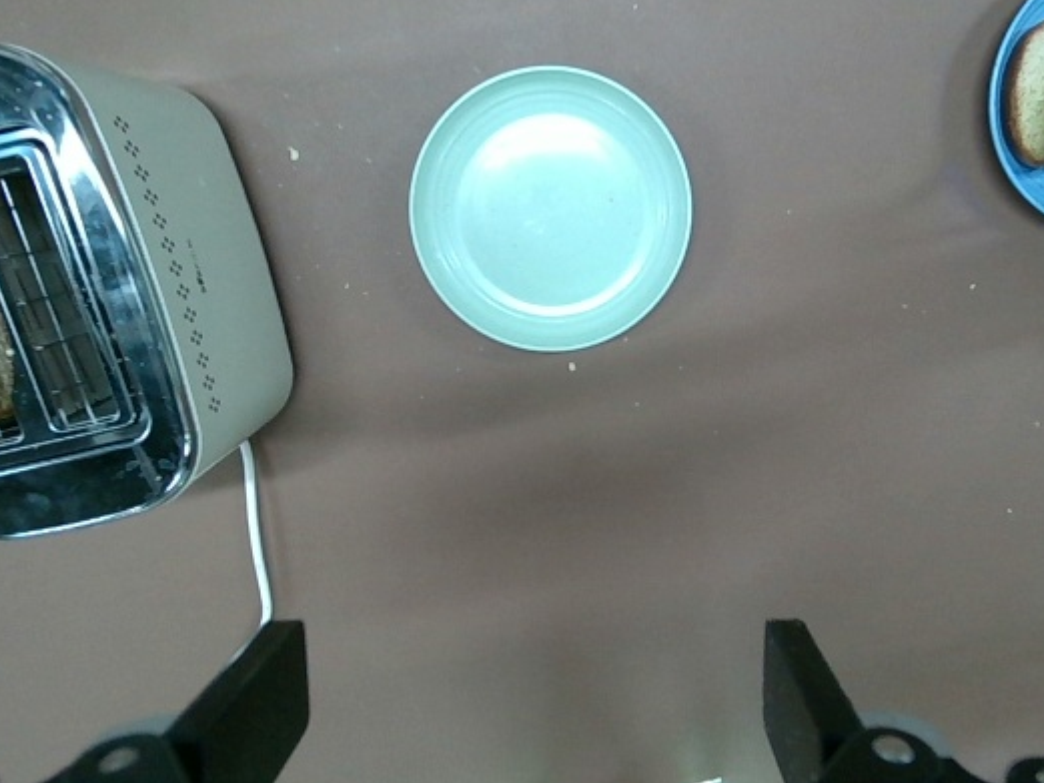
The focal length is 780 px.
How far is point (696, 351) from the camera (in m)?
0.60
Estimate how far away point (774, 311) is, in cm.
59.3
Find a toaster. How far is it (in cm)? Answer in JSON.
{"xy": [93, 203], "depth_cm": 38.3}
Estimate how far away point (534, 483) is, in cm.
61.3
